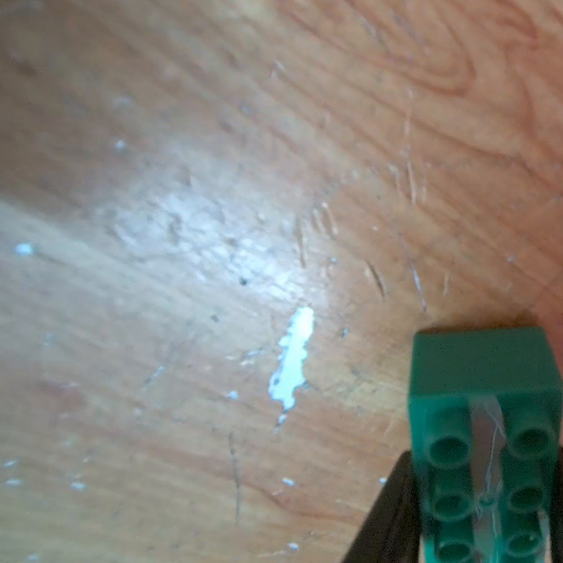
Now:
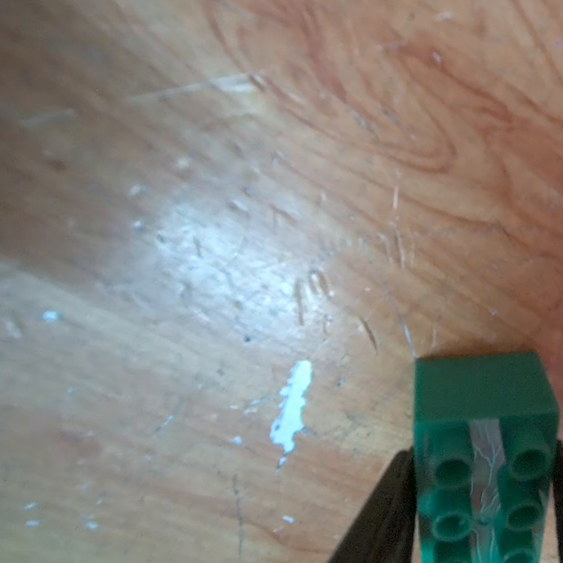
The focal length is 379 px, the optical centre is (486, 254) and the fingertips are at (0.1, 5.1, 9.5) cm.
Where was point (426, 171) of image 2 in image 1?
[441, 93]
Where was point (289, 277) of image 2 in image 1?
[290, 212]
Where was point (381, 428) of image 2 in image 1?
[388, 384]
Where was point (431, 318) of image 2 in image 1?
[444, 263]
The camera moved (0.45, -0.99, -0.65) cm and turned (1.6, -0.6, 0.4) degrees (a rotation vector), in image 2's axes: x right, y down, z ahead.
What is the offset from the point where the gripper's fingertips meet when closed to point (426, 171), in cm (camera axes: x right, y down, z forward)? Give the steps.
Same point in image 1: (441, 93)
Lens distortion: small
Without the rotation = (441, 93) rotated by (-1.6, 0.6, -0.4) degrees = (444, 106)
Disparity in y = 106 − 171 = -65 px
Pixels from centre = 106 − 254 = -148 px
Depth = (focal length × move down − pixels from centre × move ahead) ÷ disparity = (379 × (-0.99) − (-148) × (-0.65)) ÷ (-65) = (-375.21 − 96.2) ÷ (-65) = -471.41 ÷ (-65) = 7.3 cm
Right of the camera = (x − centre x) × depth ÷ focal length = (426 − 486) × 7.3 ÷ 379 = -1.2 cm
Down from the camera = (y − centre y) × depth ÷ focal length = (171 − 254) × 7.3 ÷ 379 = -1.6 cm
From the fingertips = (right, down, depth) − fingertips = (-1.2, -1.6, 7.3) − (0.1, 5.1, 9.5) = (-1.3, -6.7, -2.2) cm
Would the fingertips close on that exact spot? no
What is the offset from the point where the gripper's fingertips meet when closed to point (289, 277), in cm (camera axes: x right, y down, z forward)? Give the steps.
Same point in image 1: (290, 212)
Lens distortion: small, but non-square pixels can throw off triangulation
Depth by eye ≈ 8.1 cm
Right of the camera = (x − centre x) × depth ÷ focal length = (289 − 486) × 8.1 ÷ 379 = -4.2 cm
Down from the camera = (y − centre y) × depth ÷ focal length = (277 − 254) × 8.1 ÷ 379 = 0.5 cm
From the fingertips = (right, down, depth) − fingertips = (-4.2, 0.5, 8.1) − (0.1, 5.1, 9.5) = (-4.3, -4.6, -1.4) cm
Would the fingertips close on that exact spot? no
